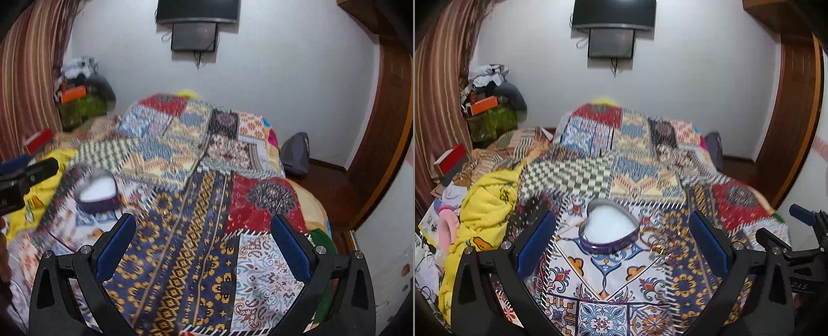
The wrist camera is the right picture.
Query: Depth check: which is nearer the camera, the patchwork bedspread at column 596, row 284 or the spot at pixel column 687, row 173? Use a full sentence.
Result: Of the patchwork bedspread at column 596, row 284 and the spot at pixel column 687, row 173, nearest the camera position is the patchwork bedspread at column 596, row 284.
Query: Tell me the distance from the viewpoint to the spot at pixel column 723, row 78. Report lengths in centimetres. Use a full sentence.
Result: In camera coordinates, the spot at pixel column 723, row 78 has a depth of 122.3 cm.
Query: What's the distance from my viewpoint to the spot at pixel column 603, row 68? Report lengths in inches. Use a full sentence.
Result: The camera sees the spot at pixel column 603, row 68 at a depth of 49.4 in.
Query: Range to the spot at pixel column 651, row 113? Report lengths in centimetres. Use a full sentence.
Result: The camera sees the spot at pixel column 651, row 113 at a depth of 150.3 cm.
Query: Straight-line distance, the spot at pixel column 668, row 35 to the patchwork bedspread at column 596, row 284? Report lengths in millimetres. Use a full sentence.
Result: A straight line from the spot at pixel column 668, row 35 to the patchwork bedspread at column 596, row 284 would be 1688 mm long.
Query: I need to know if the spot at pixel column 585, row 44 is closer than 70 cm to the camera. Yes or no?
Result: no
